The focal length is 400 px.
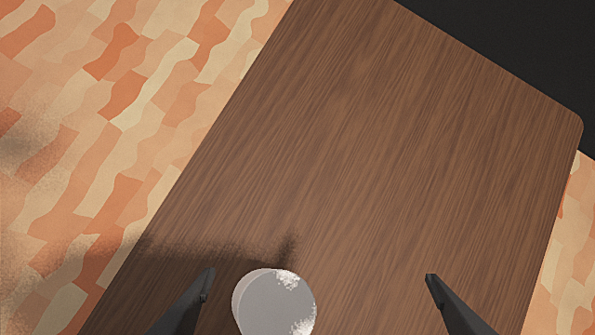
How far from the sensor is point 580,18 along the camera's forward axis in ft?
4.570

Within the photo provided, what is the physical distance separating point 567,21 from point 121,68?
4.996 ft

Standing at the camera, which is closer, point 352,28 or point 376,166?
point 376,166

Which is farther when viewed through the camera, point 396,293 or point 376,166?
point 376,166

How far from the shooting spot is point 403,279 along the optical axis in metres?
0.399

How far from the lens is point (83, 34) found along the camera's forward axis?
391 mm

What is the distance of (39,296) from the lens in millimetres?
334

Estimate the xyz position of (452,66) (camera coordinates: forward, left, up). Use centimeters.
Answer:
(46.9, -18.0, 11.7)

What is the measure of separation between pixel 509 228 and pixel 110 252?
0.402 metres

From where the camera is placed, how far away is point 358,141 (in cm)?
42.3

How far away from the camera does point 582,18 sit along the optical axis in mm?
1395

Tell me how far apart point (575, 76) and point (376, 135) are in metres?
1.249

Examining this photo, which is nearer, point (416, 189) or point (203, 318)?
point (203, 318)

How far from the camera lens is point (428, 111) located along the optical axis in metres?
0.449

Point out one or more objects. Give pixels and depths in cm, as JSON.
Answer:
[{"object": "cylinder", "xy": [273, 303], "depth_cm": 29.5}]

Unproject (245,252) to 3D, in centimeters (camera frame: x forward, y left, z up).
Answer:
(37.4, 4.8, -7.9)

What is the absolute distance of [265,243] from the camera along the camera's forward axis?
1.245 ft

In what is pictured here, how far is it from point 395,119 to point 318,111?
86mm
